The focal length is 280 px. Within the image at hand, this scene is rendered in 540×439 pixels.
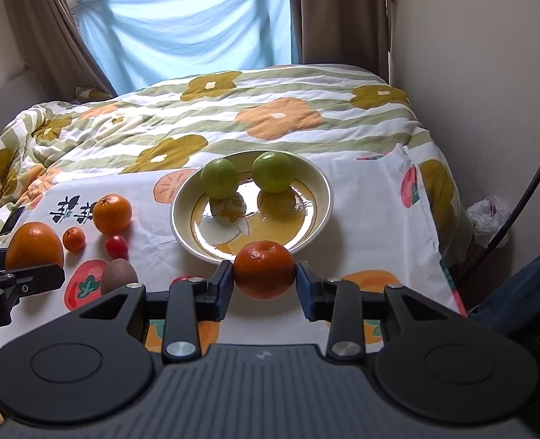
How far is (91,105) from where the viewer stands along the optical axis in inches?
48.13

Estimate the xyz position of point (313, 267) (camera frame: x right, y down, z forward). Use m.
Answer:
(0.047, 0.053, 0.303)

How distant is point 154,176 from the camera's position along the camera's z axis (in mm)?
452

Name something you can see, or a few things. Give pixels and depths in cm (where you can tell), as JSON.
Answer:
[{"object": "tangerine", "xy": [265, 270], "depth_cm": 13.5}, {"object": "kiwi", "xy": [119, 275], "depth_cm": 27.7}, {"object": "plastic bag", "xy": [491, 214], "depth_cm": 61.8}, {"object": "dark phone", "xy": [12, 221]}]

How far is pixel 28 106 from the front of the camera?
1.117 meters

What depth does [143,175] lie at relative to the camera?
0.459m

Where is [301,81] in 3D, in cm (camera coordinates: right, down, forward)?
(13.4, -56.9, 106.5)

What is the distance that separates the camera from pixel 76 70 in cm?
131.8

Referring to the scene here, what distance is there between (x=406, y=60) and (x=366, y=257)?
3.935 feet

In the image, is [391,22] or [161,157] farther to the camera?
[391,22]

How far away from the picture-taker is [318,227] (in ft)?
0.971

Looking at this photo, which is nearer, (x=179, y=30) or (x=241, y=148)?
(x=241, y=148)

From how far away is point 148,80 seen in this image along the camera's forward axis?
4.931 ft

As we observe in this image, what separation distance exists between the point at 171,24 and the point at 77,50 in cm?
63.3

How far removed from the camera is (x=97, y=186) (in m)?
0.454

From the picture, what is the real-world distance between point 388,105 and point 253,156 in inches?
26.64

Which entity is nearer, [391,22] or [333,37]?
[391,22]

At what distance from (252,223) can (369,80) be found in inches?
41.45
